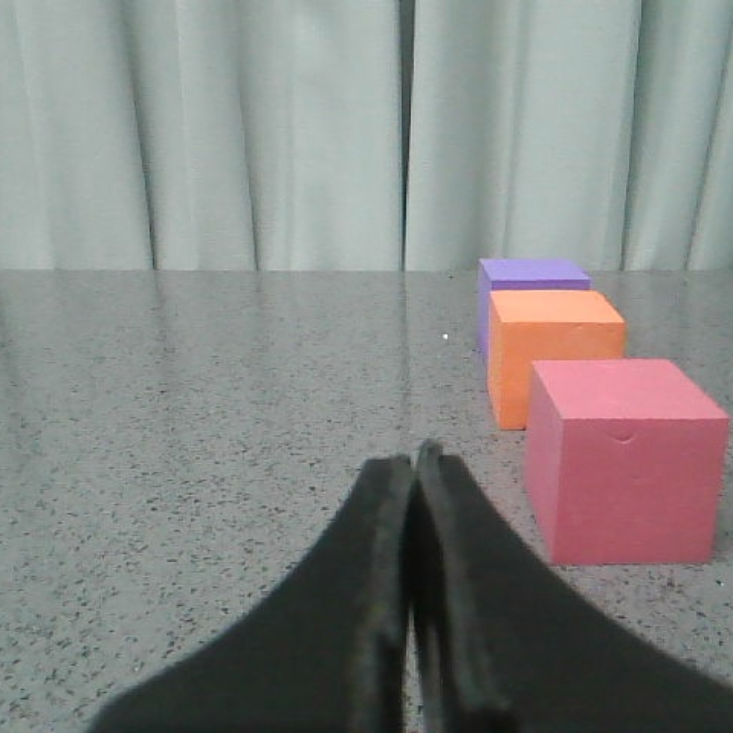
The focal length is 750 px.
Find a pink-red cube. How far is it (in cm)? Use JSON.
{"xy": [626, 439], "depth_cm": 26.6}
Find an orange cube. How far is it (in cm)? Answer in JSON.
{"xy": [535, 324], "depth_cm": 37.3}
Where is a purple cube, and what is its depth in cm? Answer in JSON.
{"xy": [497, 274], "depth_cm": 46.6}
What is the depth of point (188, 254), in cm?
73.0
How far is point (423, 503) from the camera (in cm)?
10.5
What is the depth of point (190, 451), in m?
0.369
